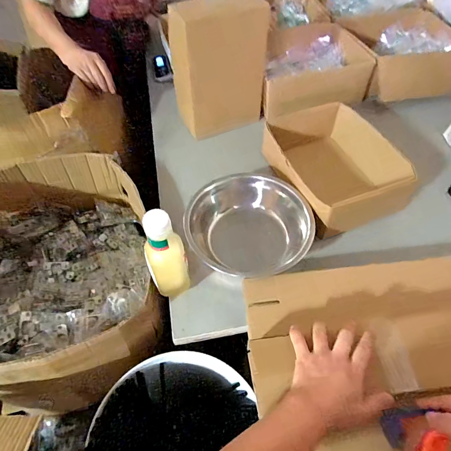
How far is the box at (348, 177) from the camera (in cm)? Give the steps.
Opposite edges: (300, 110), (382, 216)
True size ≈ 31.1 cm
Size in the image = √((382 − 300)² + (216 − 110)²) = 134 px
Focal length ≈ 330 px
Depth = focal length × true size ÷ size in the image = 330 × 31.1 ÷ 134 = 76.6 cm
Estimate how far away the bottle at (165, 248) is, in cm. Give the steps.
Opposite edges: (153, 209), (176, 296)
True size ≈ 15.1 cm
Size in the image = √((176 − 153)² + (296 − 209)²) = 90 px
Depth = focal length × true size ÷ size in the image = 330 × 15.1 ÷ 90 = 55.4 cm
